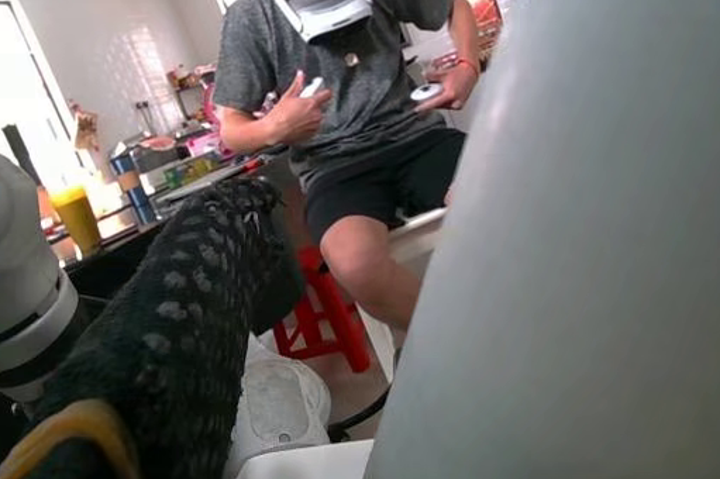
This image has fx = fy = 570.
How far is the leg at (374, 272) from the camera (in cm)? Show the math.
Actual span ≈ 8.9 cm
Edge pixels: (347, 289), (394, 261)
Apparent span = √((394 - 347)² + (289 - 261)²) = 55 px
Depth = focal length · actual span / apparent span = 570 · 8.9 / 55 = 92.2 cm
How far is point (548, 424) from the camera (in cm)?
4.4
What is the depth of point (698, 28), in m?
0.041
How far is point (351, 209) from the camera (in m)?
0.987
